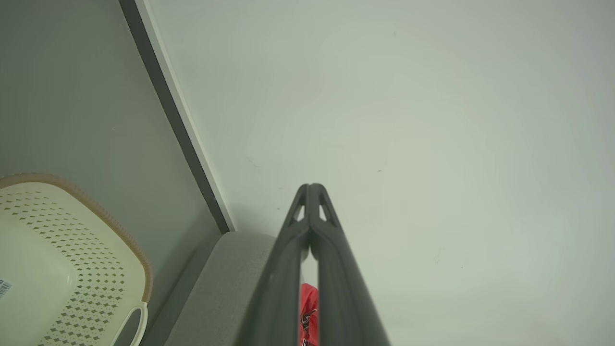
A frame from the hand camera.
distance camera the point at (x=482, y=183) -> around 624 millimetres
Is the point at (x=533, y=100) less than 200 millimetres out from the lens? Reply YES or NO. -> NO
Distance of the point at (x=355, y=145) from the lens? -> around 654 millimetres
So how far away from us is the point at (x=519, y=109) in this picture? -> around 530 millimetres
